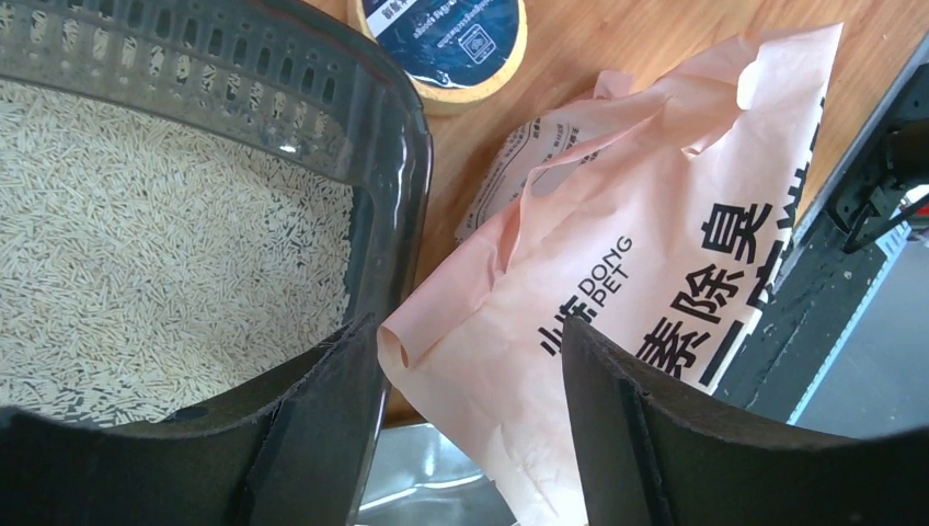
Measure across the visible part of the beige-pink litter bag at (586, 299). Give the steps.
True size ≈ 19.2 cm
Edges: (476, 463), (766, 33)
Apparent size = √((766 - 476)² + (463 - 33)²) = 519 px
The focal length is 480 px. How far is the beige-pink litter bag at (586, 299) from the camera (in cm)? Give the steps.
Distance from the camera = focal length · true size / apparent size = 480 · 19.2 / 519 = 17.8 cm
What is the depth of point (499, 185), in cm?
27.4
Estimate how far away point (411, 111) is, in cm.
24.0
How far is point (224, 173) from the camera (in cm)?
26.8
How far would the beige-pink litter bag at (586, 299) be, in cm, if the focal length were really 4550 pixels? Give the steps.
Distance from the camera = focal length · true size / apparent size = 4550 · 19.2 / 519 = 168.3 cm
